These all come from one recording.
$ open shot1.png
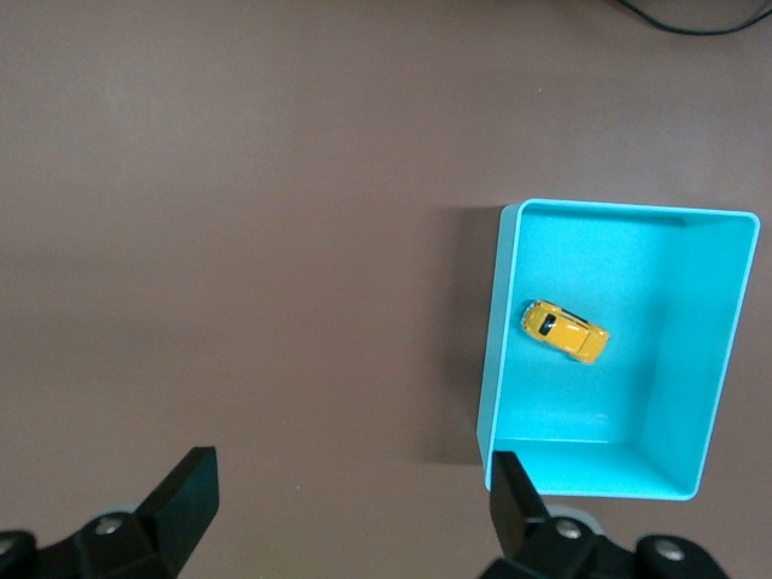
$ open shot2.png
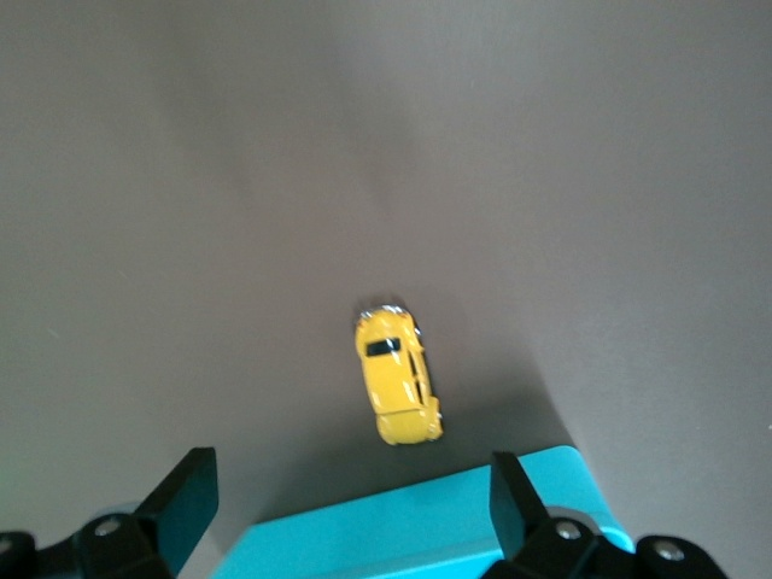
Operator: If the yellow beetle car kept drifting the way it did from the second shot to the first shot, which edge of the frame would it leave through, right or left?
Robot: right
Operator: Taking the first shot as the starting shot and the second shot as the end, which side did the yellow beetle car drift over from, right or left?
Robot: right
